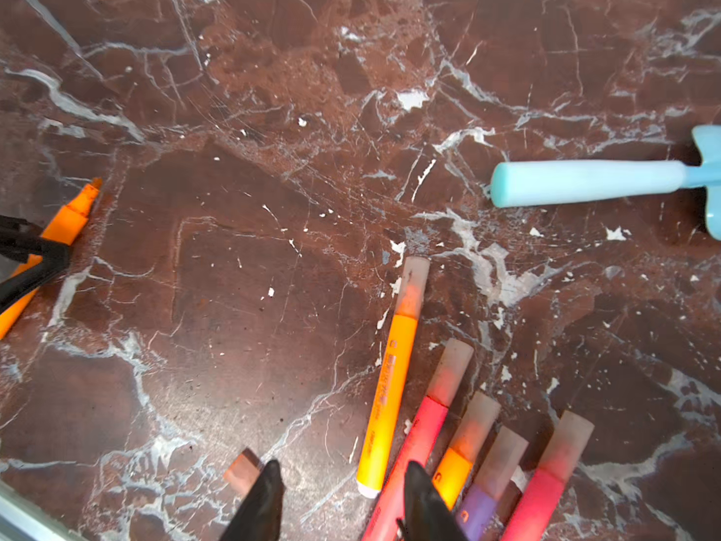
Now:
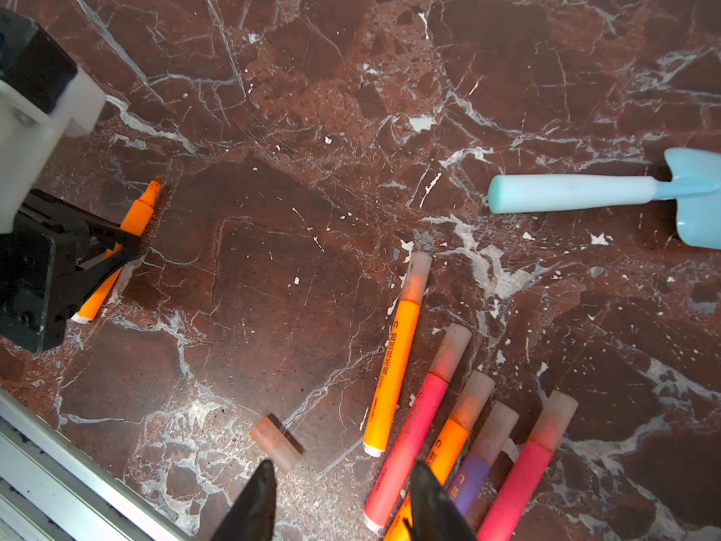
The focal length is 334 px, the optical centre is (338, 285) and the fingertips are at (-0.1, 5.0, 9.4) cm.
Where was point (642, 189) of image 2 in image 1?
[668, 176]
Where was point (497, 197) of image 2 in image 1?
[502, 189]
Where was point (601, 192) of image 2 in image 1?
[620, 180]
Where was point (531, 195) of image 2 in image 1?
[541, 186]
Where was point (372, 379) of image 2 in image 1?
[361, 405]
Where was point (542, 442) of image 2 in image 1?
[554, 470]
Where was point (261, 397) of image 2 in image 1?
[234, 429]
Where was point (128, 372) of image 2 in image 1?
[77, 407]
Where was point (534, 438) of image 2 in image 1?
[545, 465]
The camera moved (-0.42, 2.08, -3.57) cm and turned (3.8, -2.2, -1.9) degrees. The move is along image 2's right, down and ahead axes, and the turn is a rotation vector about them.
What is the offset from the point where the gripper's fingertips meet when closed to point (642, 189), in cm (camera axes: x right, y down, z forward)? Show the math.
Match in image 1: (668, 176)
Lens distortion: small
Corrected for the turn = (668, 176) rotated by (-3.8, 2.2, 1.9) degrees = (691, 208)
Parallax in x = 691 - 642 = 49 px
Pixels from centre = 691 - 338 = 353 px
Depth = (focal length · move right - pixels from centre · move ahead) / parallax = (334 · (-0.42) - 353 · (-3.57)) / 49 = (-140.28 - (-1260.21)) / 49 = 1119.93 / 49 = 22.9 cm
Right of the camera ≈ 20.9 cm
Down from the camera ≈ -6.2 cm
Offset = (right, down, depth) - fingertips = (20.9, -6.2, 22.9) - (-0.1, 5.0, 9.4) = (21.0, -11.2, 13.5) cm
Would closing now pinch that exact spot? no
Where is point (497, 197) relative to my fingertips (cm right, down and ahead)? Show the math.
Match in image 1: (502, 189)
Lens distortion: small
Corrected for the turn = (502, 189) rotated by (-3.8, 2.2, 1.9) degrees = (518, 217)
Parallax in x = 518 - 497 = 21 px
Pixels from centre = 518 - 338 = 180 px
Depth = (focal length · move right - pixels from centre · move ahead) / parallax = (334 · (-0.42) - 180 · (-3.57)) / 21 = (-140.28 - (-642.6)) / 21 = 502.32 / 21 = 23.9 cm
Right of the camera ≈ 11.5 cm
Down from the camera ≈ -6.0 cm
Offset = (right, down, depth) - fingertips = (11.5, -6.0, 23.9) - (-0.1, 5.0, 9.4) = (11.6, -11.0, 14.5) cm
Would closing now pinch that exact spot? no
